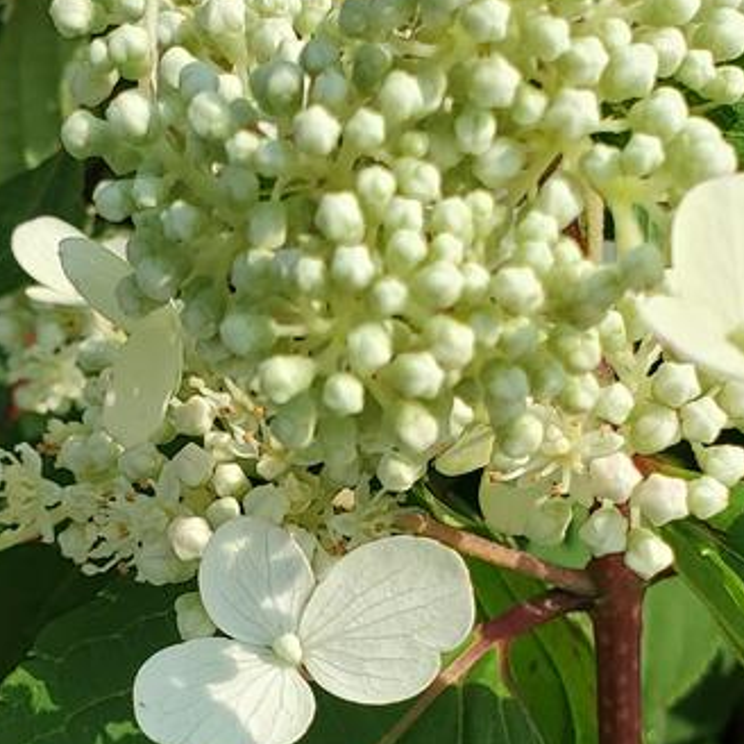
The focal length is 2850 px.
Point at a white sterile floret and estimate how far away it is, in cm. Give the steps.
Location: (300, 638)
Endpoints: (132, 702), (463, 575)
Span in pixels = √((463 - 132)² + (702 - 575)²) = 355 px
Actual span ≈ 3.5 cm
Distance from the camera = focal length × actual span / span in pixels = 2850 × 3.5 / 355 = 28.1 cm
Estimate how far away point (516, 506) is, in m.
0.286
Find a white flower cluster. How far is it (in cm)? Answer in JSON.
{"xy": [457, 153], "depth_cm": 25.8}
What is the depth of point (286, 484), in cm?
28.4
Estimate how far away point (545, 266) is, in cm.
25.8
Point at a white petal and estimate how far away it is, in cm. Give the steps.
Location: (221, 699)
Endpoints: (132, 692), (311, 708)
Span in pixels = √((311 - 132)² + (708 - 692)²) = 180 px
Actual span ≈ 1.8 cm
Distance from the camera = focal length × actual span / span in pixels = 2850 × 1.8 / 180 = 28.5 cm
